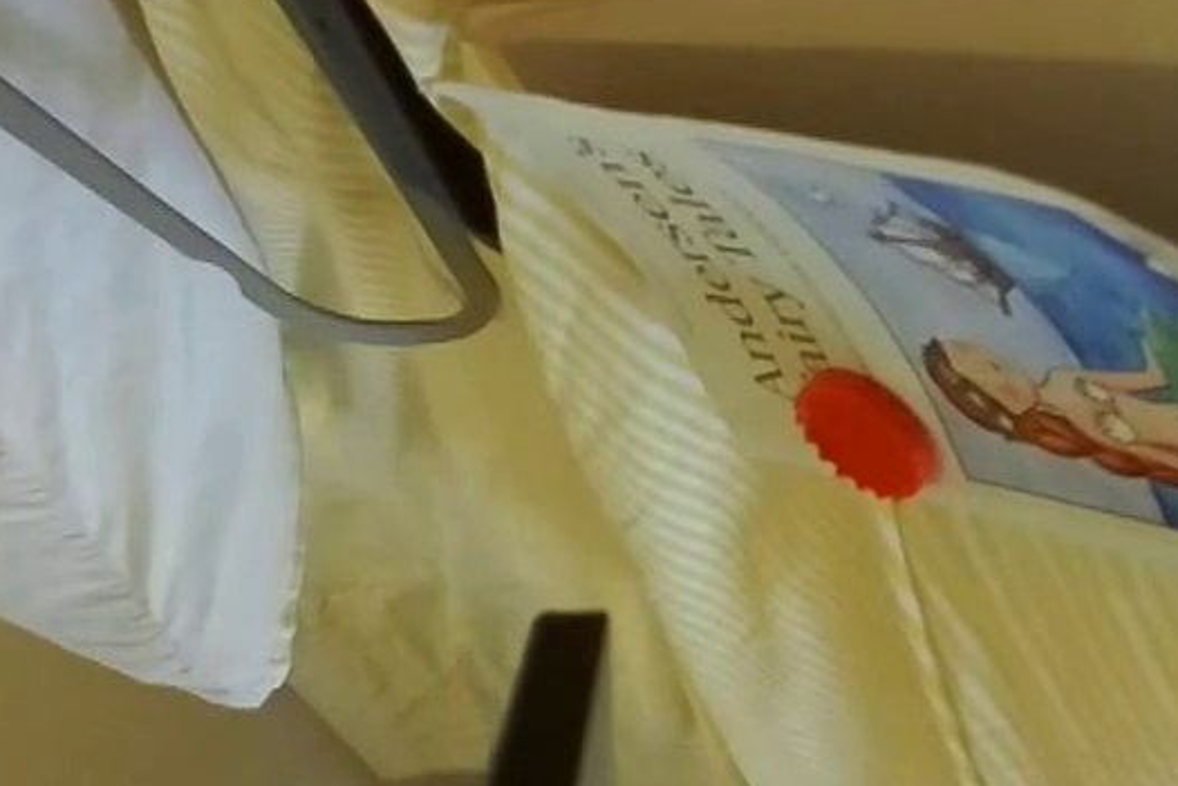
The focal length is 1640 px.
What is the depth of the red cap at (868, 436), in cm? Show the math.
Actual span ≈ 3.2 cm
Edges: (811, 379), (922, 490)
Span in pixels = √((922 - 811)² + (490 - 379)²) = 157 px
Depth = focal length · actual span / span in pixels = 1640 · 3.2 / 157 = 33.4 cm
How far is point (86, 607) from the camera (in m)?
0.600
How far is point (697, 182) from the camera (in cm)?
29.8
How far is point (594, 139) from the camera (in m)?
0.301
